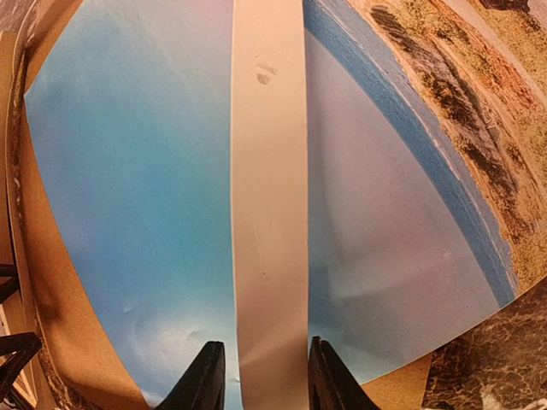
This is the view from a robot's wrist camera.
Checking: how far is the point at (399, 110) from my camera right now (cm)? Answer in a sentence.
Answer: The distance between the lens and the point at (399, 110) is 9.2 cm.
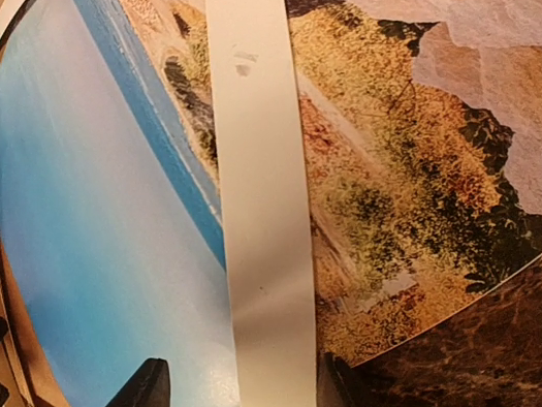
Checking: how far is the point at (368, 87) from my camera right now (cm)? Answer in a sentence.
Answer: The distance between the lens and the point at (368, 87) is 8.5 cm.
